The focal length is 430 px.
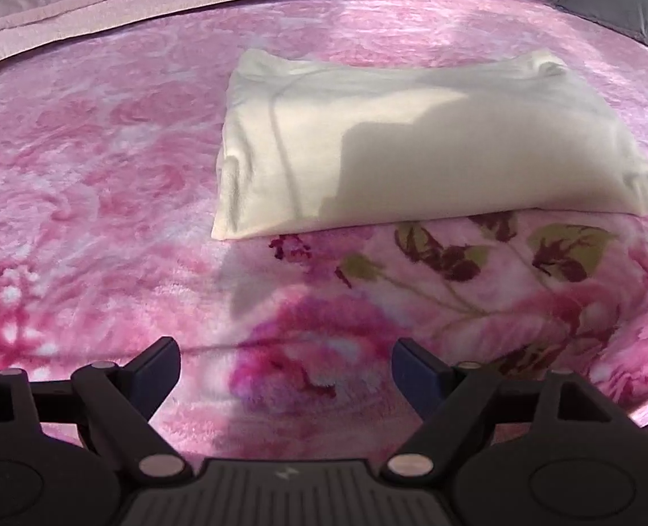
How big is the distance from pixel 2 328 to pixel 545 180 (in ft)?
1.209

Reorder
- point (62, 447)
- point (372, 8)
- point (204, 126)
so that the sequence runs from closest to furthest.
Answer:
point (62, 447) < point (204, 126) < point (372, 8)

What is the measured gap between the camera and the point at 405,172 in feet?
0.880

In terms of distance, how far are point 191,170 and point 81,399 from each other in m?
0.254

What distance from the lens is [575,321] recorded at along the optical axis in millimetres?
218

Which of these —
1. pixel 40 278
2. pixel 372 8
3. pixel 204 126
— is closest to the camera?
pixel 40 278

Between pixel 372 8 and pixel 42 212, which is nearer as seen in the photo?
pixel 42 212

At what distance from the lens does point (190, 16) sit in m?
0.669

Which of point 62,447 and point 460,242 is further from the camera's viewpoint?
point 460,242

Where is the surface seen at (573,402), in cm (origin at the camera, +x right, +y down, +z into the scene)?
(5.8, 3.3, 8.2)

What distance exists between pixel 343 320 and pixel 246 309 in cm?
5.0

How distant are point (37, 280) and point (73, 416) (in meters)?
0.192

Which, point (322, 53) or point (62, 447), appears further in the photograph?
point (322, 53)

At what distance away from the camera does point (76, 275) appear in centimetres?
23.1

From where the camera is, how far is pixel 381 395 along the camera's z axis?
192 mm

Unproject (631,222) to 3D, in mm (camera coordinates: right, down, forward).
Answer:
(238, -26, 260)

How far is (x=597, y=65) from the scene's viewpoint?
0.544 meters

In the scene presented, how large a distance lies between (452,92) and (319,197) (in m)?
0.144

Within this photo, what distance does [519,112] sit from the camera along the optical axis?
29.0cm

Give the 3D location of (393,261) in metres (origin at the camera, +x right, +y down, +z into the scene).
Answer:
(0.040, -0.001, 0.239)

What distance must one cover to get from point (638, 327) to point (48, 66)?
0.866 m

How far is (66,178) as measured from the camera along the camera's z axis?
0.305m

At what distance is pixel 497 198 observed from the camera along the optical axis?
0.261 metres
